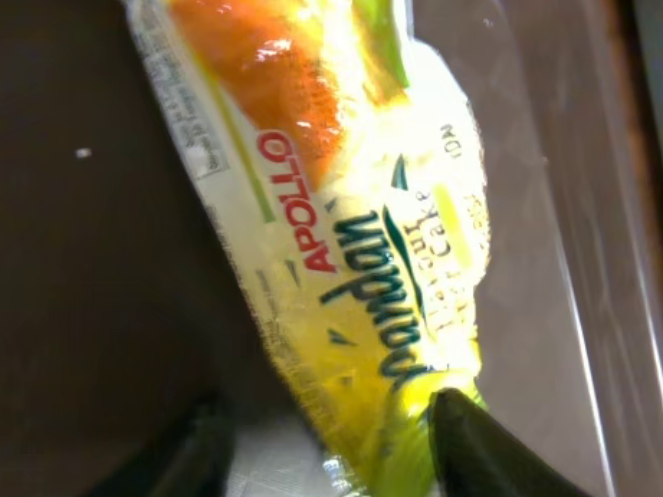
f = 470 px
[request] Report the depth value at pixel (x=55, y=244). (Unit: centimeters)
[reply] Approx. 8.5 cm.
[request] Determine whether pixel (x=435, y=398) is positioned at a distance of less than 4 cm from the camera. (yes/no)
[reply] No.
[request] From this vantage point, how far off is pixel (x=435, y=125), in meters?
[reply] Approx. 0.090 m.
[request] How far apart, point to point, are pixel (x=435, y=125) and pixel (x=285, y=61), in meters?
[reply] Approx. 0.031 m.
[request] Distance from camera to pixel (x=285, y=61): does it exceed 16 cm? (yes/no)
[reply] No.
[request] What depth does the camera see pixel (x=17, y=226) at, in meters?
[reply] Approx. 0.083 m.
